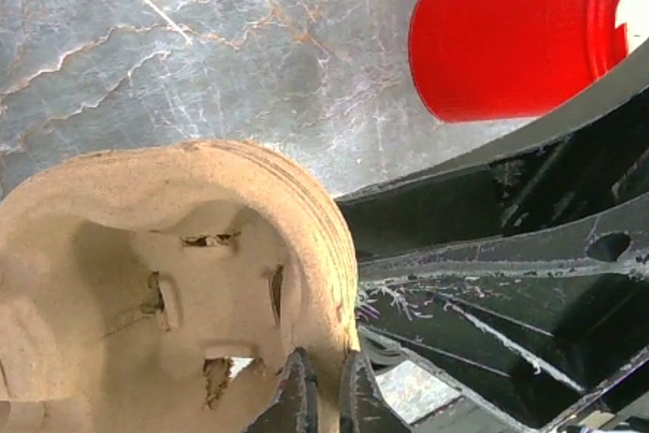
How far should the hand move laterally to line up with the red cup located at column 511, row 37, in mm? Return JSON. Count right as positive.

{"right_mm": 110}

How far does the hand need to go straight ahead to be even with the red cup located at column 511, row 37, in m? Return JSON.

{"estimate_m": 0.267}

